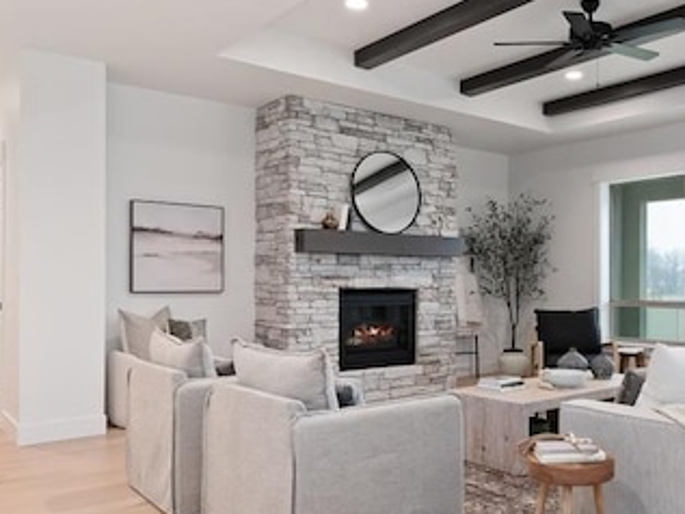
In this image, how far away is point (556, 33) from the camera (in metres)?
5.13

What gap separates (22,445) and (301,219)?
2682 mm

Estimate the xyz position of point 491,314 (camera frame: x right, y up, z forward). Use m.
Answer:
(1.85, -0.71, 8.26)

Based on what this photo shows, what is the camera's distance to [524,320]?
27.1ft

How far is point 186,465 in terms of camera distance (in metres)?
3.51

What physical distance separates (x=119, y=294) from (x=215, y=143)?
159cm

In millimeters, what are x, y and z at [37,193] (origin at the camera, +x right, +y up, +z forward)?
(-2082, 441, 5339)

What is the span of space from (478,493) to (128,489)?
76.4 inches

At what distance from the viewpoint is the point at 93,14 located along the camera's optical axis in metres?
4.62

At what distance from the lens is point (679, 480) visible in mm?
2403

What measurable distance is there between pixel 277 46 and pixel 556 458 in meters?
4.08

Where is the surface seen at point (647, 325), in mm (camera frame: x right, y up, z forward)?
(3306, -740, 7004)

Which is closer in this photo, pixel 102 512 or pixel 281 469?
pixel 281 469

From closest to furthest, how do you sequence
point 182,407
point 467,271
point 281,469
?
point 281,469 → point 182,407 → point 467,271

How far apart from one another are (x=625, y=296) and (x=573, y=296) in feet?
2.00

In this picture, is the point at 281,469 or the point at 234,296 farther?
the point at 234,296

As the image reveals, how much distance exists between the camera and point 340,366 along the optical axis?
6.52 metres

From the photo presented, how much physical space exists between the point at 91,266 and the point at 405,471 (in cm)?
351

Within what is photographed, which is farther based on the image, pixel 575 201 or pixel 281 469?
pixel 575 201

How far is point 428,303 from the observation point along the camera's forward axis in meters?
7.08

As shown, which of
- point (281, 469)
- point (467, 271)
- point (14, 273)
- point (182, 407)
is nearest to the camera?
point (281, 469)

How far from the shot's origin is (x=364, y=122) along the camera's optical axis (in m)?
6.65

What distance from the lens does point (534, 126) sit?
7.15 meters
